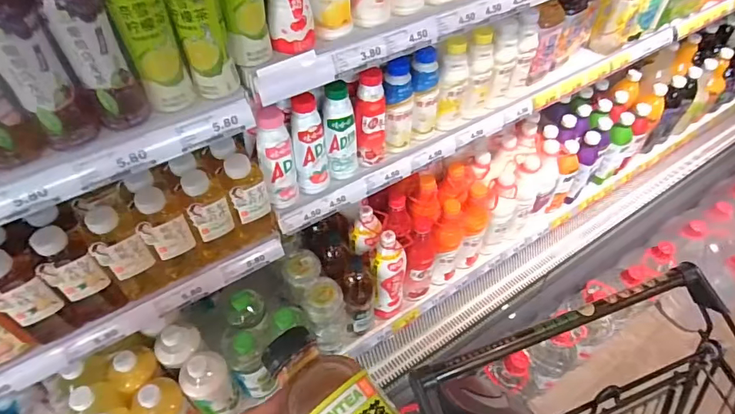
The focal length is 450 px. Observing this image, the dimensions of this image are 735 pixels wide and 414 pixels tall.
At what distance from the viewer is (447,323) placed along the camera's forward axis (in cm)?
122.0

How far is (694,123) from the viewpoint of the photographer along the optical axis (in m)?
1.504

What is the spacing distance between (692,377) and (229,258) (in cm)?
80.8

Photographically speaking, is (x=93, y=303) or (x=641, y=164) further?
(x=641, y=164)

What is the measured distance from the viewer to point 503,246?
127.6 centimetres

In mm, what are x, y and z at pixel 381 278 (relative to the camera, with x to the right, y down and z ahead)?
(31, 161, 1025)

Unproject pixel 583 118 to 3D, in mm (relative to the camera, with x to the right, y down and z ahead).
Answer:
(620, -254, 1302)

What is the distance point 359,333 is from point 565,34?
84.8cm

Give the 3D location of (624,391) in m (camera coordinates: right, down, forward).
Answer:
(0.355, 0.255, 0.627)

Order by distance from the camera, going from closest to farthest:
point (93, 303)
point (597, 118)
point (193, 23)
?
point (193, 23) < point (93, 303) < point (597, 118)

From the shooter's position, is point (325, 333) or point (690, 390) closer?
point (690, 390)

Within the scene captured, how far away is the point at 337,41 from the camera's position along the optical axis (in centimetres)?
65.2

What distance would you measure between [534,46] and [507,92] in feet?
0.344

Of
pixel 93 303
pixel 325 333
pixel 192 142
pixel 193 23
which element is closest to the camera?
pixel 193 23

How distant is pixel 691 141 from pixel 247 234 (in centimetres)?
157.4

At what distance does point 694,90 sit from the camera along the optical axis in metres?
1.364

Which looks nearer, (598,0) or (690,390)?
(690,390)

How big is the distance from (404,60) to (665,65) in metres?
1.135

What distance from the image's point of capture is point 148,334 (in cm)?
92.7

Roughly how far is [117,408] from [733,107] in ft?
6.710

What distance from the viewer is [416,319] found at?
3.944 feet

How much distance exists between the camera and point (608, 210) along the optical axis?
4.700ft

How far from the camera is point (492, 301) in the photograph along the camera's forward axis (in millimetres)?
1240
